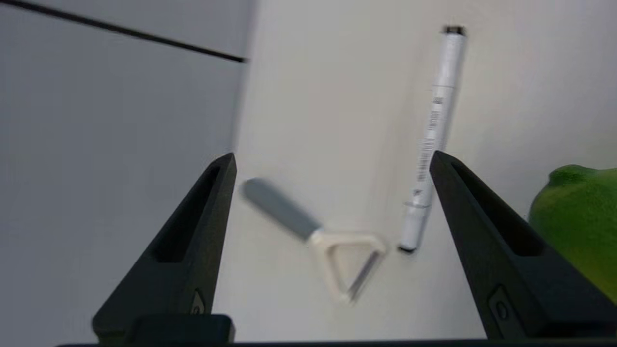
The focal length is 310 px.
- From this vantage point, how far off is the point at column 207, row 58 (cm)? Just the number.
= 28.8
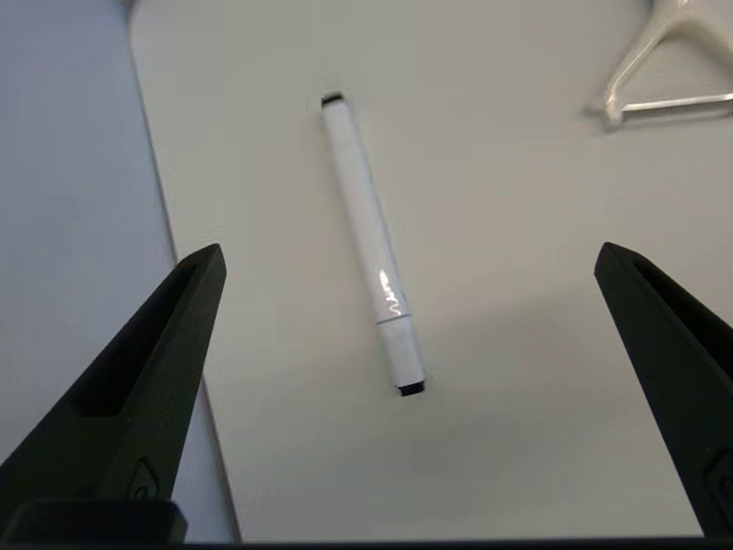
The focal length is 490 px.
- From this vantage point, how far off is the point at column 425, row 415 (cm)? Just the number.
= 24.7
